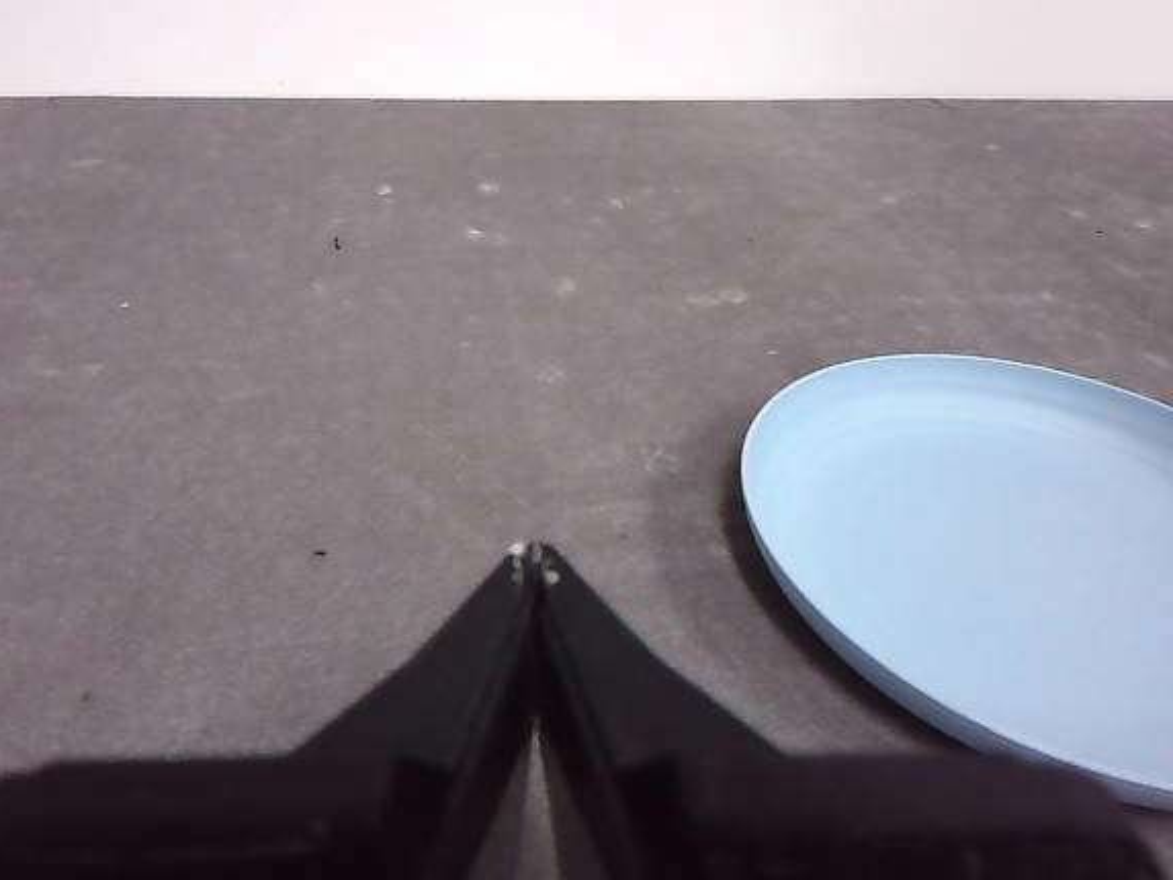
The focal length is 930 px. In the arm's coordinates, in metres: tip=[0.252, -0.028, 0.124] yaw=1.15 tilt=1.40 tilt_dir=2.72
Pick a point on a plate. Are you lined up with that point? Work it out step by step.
Plate: at (987, 543)
Where the gripper would land, going straight down: below the picture
Offset right in the picture ≈ 0.158 m
Offset up in the picture ≈ 0.146 m
Picture right, in the arm's axes = (cos(yaw), sin(yaw)) = (cos(1.15), sin(1.15)) = (0.408, 0.913)
Picture up, in the arm's axes = (-sin(yaw), cos(yaw)) = (-0.913, 0.408)
Move = offset right * picture right + offset up * picture up = 0.158 * (0.408, 0.913) + 0.146 * (-0.913, 0.408) = (-0.069, 0.204) m
Target = tip + move = (0.252, -0.028) + (-0.069, 0.204) = (0.183, 0.176) m
Distance to move = sqrt((-0.069)^2 + 0.204^2) = 0.215 m
Lined up (within 0.02 m)? 0.215 >= 0.02, so no
